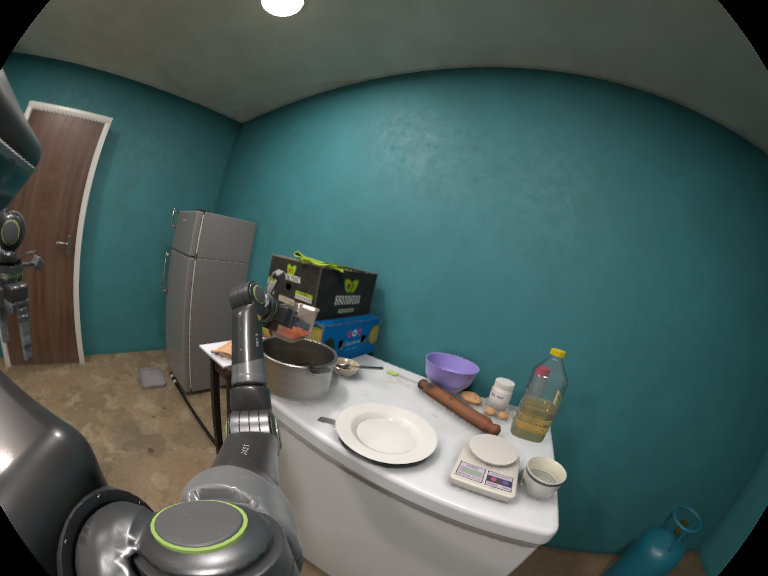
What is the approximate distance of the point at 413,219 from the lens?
1.243 meters

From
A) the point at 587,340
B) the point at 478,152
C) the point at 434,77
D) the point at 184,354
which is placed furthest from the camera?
the point at 184,354

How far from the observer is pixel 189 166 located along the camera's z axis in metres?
1.898

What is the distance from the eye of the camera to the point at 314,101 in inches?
65.02

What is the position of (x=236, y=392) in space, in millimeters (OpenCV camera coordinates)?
(-263, 186, 399)

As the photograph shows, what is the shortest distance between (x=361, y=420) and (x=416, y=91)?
1628mm

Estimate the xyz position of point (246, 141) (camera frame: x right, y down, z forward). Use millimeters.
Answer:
(-1359, -1448, 2107)

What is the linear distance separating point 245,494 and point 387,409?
64.1 centimetres

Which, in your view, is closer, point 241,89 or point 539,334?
point 539,334

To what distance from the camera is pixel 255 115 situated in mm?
2037

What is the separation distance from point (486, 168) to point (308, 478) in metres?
1.380

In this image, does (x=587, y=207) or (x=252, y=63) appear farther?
(x=252, y=63)

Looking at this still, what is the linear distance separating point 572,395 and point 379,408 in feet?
2.702

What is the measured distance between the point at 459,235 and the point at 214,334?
6.009 feet

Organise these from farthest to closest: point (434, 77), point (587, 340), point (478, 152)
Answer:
point (434, 77)
point (478, 152)
point (587, 340)

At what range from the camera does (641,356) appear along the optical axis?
71.0 centimetres

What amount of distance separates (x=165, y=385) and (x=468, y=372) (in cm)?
220.6

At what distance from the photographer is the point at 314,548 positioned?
24.85 inches

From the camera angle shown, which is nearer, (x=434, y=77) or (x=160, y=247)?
(x=434, y=77)

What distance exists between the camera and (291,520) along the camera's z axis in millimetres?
143

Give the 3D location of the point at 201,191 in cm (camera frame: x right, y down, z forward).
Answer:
(-182.2, -96.3, 209.9)

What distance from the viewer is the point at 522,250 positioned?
0.997 m

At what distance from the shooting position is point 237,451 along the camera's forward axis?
227 millimetres
